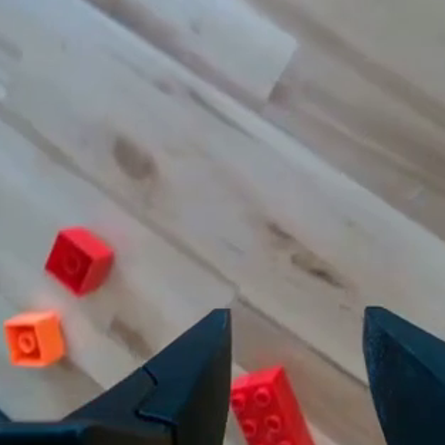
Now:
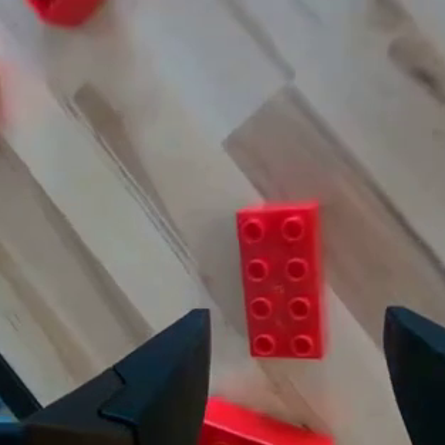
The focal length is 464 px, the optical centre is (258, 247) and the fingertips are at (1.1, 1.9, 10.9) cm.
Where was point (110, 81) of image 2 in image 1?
[127, 313]
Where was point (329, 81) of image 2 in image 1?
[261, 287]
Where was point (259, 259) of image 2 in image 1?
[248, 421]
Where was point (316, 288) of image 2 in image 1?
[291, 432]
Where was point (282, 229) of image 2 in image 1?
[255, 399]
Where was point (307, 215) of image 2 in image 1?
[271, 384]
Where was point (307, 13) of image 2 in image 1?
[234, 248]
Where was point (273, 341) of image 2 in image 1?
out of view
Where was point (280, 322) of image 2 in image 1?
out of view
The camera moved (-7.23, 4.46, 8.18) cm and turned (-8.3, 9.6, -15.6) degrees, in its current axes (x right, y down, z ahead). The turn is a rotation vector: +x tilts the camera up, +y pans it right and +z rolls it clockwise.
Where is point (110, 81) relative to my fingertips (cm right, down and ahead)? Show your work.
Match in image 1: (127, 313)
Lens distortion: small
Corrected for the turn = (127, 313) rotated by (8.3, -9.6, 15.6) degrees = (35, 197)
Disparity in y = 197 - 81 = 116 px
Pixels from centre = 197 - 247 = -50 px
Depth = (focal length * move down - pixels from centre * move ahead) / disparity = (464 * 4.46 - (-50) * 8.18) / 116 = (2069.44 - (-409)) / 116 = 2478.44 / 116 = 21.4 cm
Right of the camera = (x - centre x) * depth / focal length = (110 - 258) * 21.4 / 464 = -6.8 cm
Down from the camera = (y - centre y) * depth / focal length = (81 - 247) * 21.4 / 464 = -7.7 cm
From the fingertips = (right, down, depth) - fingertips = (-6.8, -7.7, 21.4) - (1.1, 1.9, 10.9) = (-7.9, -9.6, 10.5) cm
Between the fingers? no
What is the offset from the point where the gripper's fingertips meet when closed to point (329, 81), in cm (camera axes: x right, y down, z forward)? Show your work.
Match in image 1: (261, 287)
Lens distortion: small
Corrected for the turn = (261, 287) rotated by (8.3, -9.6, 15.6) degrees = (182, 209)
Disparity in x = 182 - 329 = -147 px
Pixels from centre = 182 - 258 = -76 px
Depth = (focal length * move right - pixels from centre * move ahead) / disparity = (464 * (-7.23) - (-76) * 8.18) / (-147) = (-3354.72 - (-621.68)) / (-147) = -2733.04 / (-147) = 18.6 cm
Right of the camera = (x - centre x) * depth / focal length = (329 - 258) * 18.6 / 464 = 2.8 cm
Down from the camera = (y - centre y) * depth / focal length = (81 - 247) * 18.6 / 464 = -6.7 cm
From the fingertips = (right, down, depth) - fingertips = (2.8, -6.7, 18.6) - (1.1, 1.9, 10.9) = (1.7, -8.6, 7.7) cm
Between the fingers? no
